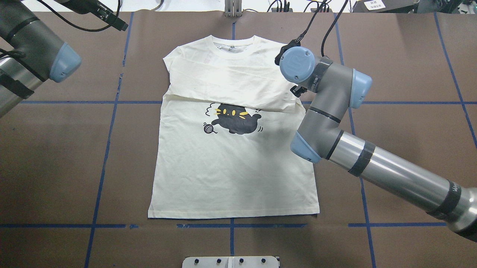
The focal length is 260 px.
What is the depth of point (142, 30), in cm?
99.3
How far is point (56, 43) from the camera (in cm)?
51.6
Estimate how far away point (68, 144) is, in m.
0.836
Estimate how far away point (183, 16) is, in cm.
102.8
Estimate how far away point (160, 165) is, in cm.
81.7
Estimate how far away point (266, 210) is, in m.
0.766
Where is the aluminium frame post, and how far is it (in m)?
(233, 8), 0.991 m
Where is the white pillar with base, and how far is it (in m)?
(231, 261), 0.699 m
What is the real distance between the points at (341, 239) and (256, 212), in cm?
25.5
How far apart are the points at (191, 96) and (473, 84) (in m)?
1.004
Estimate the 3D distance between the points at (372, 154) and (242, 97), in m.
0.483
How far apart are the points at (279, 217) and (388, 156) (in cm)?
36.2
